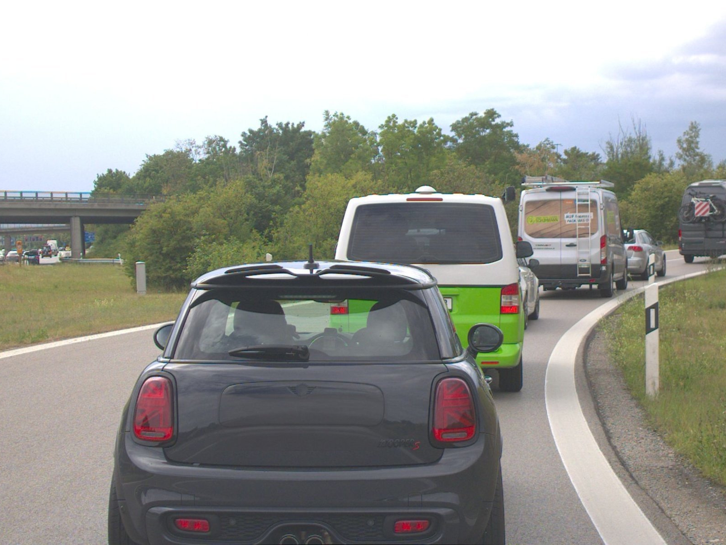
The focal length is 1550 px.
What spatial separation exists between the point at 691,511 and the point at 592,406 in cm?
489

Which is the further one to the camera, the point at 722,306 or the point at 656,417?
the point at 722,306

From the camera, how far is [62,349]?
820 inches

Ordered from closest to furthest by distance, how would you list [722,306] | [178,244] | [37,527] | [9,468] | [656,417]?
1. [37,527]
2. [9,468]
3. [656,417]
4. [722,306]
5. [178,244]

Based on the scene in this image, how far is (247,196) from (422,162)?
910 centimetres

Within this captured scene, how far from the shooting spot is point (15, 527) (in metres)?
8.36

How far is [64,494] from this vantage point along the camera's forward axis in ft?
30.9

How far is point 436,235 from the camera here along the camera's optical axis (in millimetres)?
14329

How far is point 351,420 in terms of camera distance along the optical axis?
6.43 m

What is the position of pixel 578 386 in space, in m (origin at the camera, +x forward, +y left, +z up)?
(15.83, -2.19, -1.15)

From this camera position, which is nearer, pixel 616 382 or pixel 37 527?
pixel 37 527

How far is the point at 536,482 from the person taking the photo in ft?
32.4

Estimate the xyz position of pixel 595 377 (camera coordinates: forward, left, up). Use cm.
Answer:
(1692, -253, -113)

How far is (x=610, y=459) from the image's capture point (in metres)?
10.8

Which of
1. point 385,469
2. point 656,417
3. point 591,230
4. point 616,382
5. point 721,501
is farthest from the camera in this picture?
point 591,230

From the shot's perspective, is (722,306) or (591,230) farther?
(591,230)

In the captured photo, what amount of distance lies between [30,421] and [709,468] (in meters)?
5.64

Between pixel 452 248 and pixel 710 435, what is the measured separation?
18.8 feet

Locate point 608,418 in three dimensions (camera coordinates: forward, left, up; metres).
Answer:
(13.40, -2.11, -1.24)

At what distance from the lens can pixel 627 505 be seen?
9.01 metres

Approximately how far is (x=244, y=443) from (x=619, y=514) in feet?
10.5

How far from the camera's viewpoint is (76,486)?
9613 millimetres

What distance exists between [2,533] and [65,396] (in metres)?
6.85
